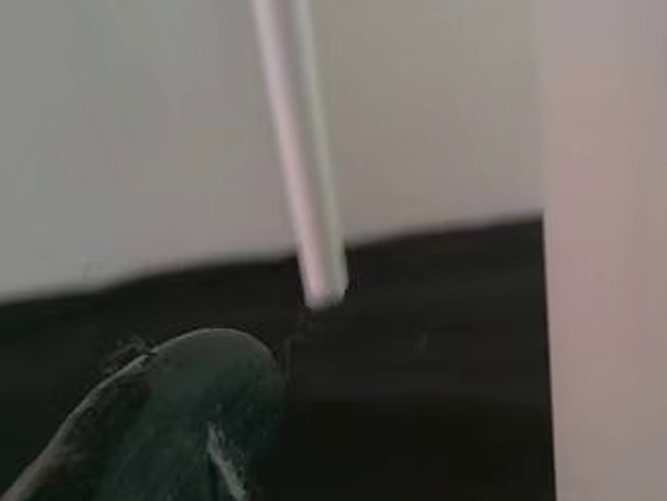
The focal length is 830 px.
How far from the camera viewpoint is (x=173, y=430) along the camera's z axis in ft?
0.257

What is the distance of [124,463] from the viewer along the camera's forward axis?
0.069m

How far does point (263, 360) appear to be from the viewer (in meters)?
0.107

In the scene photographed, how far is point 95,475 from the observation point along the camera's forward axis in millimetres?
66

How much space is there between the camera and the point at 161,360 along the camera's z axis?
0.091 meters

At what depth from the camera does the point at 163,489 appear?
2.88 inches

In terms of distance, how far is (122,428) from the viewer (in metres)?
0.071
